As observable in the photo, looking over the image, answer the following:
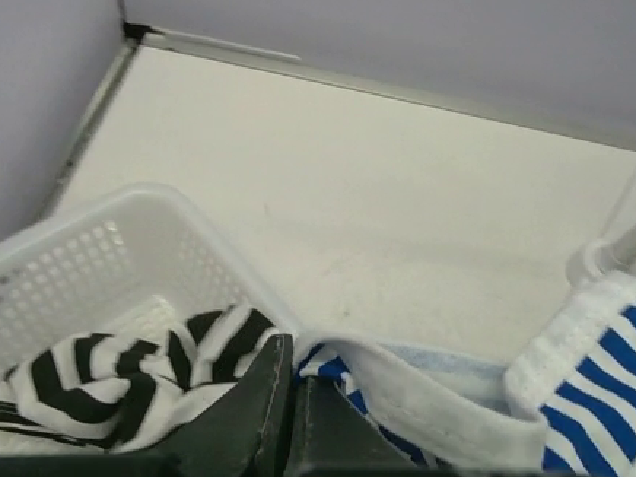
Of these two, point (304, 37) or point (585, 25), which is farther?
point (304, 37)

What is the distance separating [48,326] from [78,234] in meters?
0.085

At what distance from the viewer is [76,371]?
39.3 cm

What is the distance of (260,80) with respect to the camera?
0.668 metres

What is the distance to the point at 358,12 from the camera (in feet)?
2.101

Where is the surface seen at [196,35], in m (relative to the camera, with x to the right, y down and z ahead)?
(-0.145, -0.240, 0.703)

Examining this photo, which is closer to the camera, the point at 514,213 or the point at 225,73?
the point at 514,213

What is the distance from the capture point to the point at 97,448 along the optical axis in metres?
0.360

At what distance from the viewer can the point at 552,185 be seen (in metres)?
0.619

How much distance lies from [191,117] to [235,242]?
16.8cm

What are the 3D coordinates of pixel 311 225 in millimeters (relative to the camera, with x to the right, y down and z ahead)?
(-6, -12, 561)

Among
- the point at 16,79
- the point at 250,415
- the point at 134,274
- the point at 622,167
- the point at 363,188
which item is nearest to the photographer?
the point at 250,415

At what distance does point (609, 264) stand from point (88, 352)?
0.462 m

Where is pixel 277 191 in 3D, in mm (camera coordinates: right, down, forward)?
(-40, -46, 580)

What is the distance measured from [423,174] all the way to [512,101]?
0.569ft

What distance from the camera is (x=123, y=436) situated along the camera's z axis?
337 mm

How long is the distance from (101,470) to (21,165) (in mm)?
581

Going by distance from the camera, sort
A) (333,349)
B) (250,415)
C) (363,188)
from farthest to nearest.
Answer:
1. (363,188)
2. (333,349)
3. (250,415)

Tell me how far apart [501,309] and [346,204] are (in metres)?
0.180

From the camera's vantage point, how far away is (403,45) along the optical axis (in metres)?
0.663

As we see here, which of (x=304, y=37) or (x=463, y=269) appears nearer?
(x=463, y=269)

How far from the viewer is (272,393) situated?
0.331 feet

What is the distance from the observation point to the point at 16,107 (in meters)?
0.518
